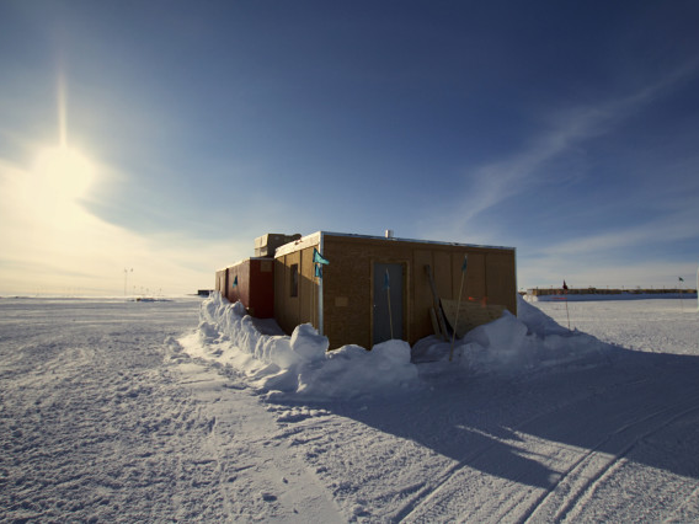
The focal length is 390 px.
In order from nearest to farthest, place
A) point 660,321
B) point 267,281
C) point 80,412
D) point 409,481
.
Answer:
1. point 409,481
2. point 80,412
3. point 267,281
4. point 660,321

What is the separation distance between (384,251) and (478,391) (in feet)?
15.7

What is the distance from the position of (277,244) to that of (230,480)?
11.6m

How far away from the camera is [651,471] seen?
389 centimetres

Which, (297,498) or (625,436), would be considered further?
(625,436)

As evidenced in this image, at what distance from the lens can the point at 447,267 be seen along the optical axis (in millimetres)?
11854

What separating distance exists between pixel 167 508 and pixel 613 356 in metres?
11.2

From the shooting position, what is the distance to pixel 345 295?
1028cm

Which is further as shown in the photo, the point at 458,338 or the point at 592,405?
the point at 458,338

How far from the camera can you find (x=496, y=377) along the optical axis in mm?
8351

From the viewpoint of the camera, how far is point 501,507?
3.30 metres

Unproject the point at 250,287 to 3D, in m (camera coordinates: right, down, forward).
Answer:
(-3.49, 0.91, 13.83)

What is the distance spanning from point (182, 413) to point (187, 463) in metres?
1.91

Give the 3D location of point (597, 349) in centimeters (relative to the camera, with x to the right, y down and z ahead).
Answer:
(706, 252, 1082)

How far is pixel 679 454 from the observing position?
4.25 meters

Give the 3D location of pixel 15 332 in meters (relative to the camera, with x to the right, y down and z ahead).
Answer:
(-13.90, 2.97, 16.57)

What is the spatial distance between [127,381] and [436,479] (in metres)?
6.94

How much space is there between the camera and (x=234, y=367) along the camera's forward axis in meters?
9.55

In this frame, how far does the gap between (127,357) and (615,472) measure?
1151cm

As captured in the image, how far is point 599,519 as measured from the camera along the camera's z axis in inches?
122

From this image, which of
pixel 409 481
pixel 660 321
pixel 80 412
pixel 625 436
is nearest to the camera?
pixel 409 481

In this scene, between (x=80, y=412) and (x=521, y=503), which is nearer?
(x=521, y=503)

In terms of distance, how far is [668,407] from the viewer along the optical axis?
5.89 meters
